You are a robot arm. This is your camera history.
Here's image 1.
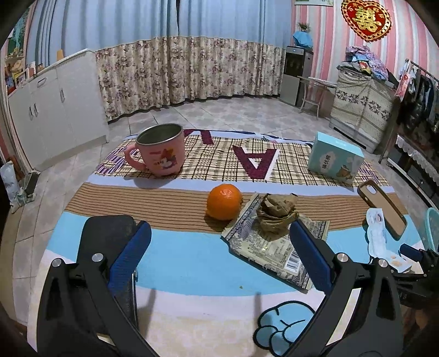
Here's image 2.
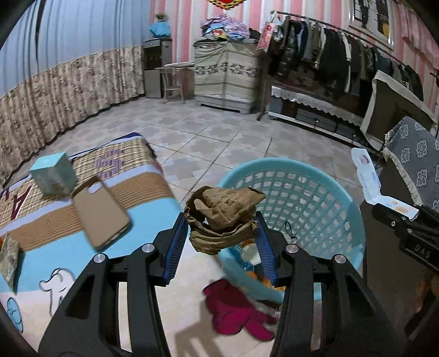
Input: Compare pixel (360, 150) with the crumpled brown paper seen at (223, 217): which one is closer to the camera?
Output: crumpled brown paper seen at (223, 217)
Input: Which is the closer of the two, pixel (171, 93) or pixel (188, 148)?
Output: pixel (188, 148)
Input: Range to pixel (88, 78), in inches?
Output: 60.9
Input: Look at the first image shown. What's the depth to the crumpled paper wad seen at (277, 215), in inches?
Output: 7.2
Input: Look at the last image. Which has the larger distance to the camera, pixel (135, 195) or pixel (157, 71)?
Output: pixel (157, 71)
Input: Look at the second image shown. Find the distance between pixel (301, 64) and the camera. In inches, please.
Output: 53.1
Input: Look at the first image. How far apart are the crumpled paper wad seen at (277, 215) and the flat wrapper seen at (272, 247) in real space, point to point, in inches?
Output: 1.6
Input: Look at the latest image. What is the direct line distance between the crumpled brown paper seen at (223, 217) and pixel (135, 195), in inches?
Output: 8.0
